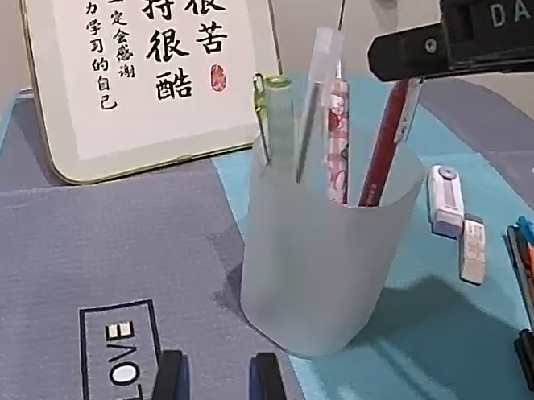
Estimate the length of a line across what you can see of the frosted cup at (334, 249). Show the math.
True span ≈ 6.6 cm
Opposite edges: (246, 241), (393, 255)
Apparent span = √((393 - 246)² + (255 - 241)²) = 148 px
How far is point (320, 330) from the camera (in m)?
0.225
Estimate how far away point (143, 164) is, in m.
0.351
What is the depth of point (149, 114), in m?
0.345
